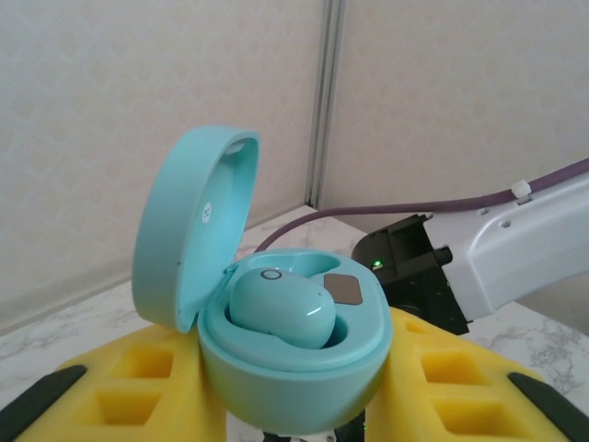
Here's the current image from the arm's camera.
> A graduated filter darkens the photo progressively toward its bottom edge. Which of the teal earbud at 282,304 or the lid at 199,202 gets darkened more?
The teal earbud.
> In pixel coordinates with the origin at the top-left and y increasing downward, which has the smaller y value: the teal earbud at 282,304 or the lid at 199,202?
The lid.
